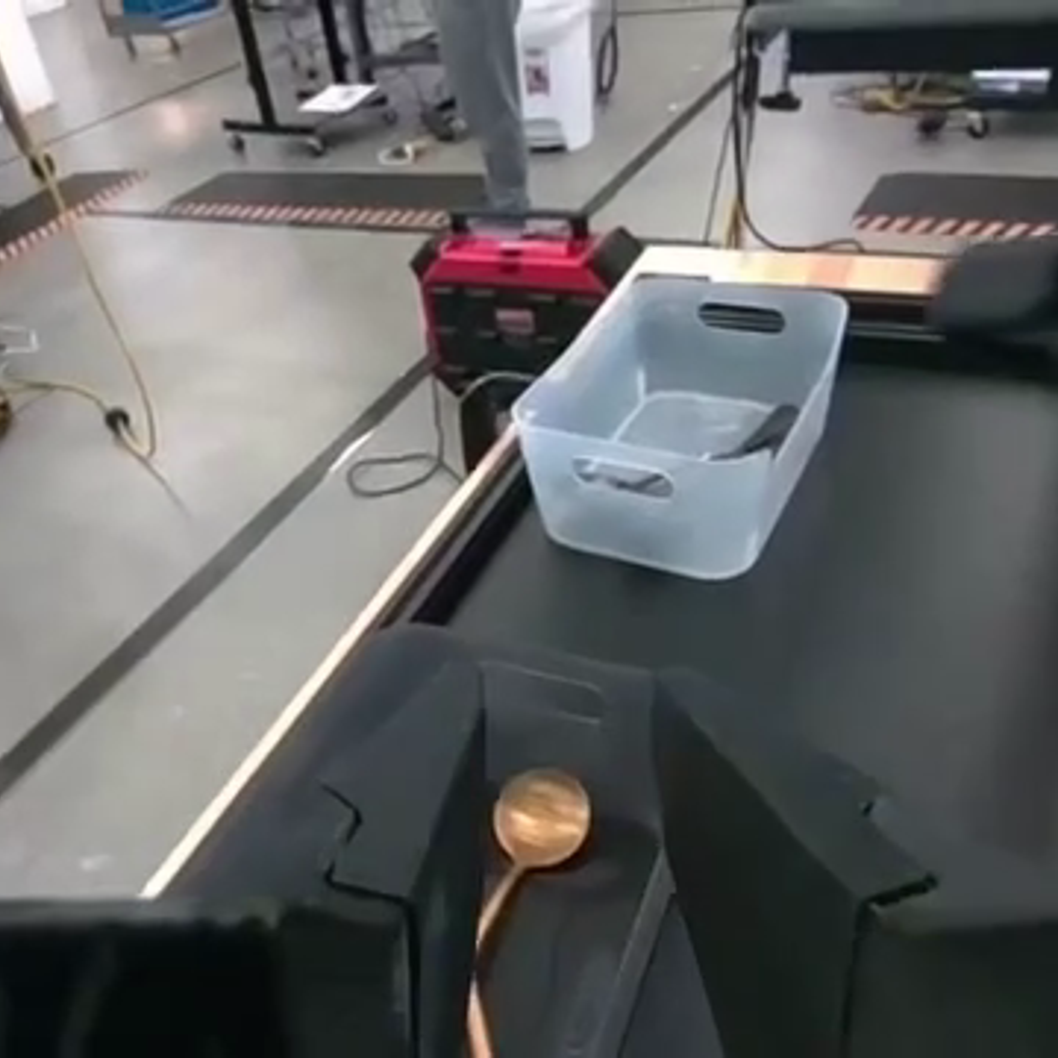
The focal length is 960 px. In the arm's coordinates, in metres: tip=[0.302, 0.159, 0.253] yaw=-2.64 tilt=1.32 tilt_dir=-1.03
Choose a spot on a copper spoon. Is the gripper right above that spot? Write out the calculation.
Copper spoon: at (530, 839)
Spot straight below the gripper: below the picture
Gap right in the picture ≈ -0.028 m
Gap up in the picture ≈ 0.158 m
Picture right, in the arm's axes = (cos(yaw), sin(yaw)) = (cos(-2.64), sin(-2.64)) = (-0.877, -0.481)
Picture up, in the arm's axes = (-sin(yaw), cos(yaw)) = (0.481, -0.877)
Move = gap right × picture right + gap up × picture up = -0.028 × (-0.877, -0.481) + 0.158 × (0.481, -0.877) = (0.101, -0.125) m
Goal = tip + move = (0.302, 0.159) + (0.101, -0.125) = (0.403, 0.034) m
Length of the move = √(0.101² + (-0.125)²) = 0.161 m
Lined up (within 0.02 m)? 0.161 ≥ 0.02, so no
